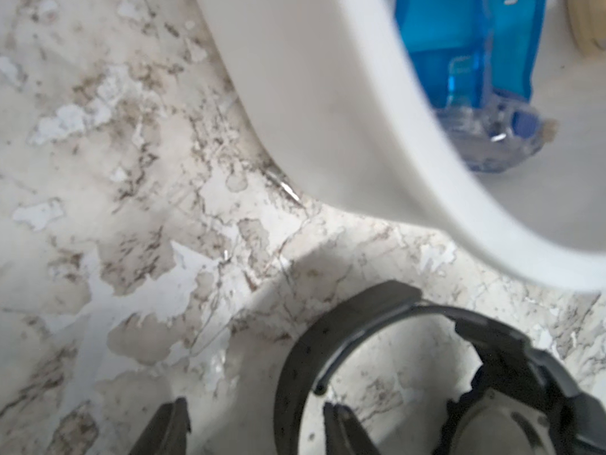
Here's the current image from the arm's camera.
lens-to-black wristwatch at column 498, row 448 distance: 10.8cm
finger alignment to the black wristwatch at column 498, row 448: right 7.0cm and down 1.8cm
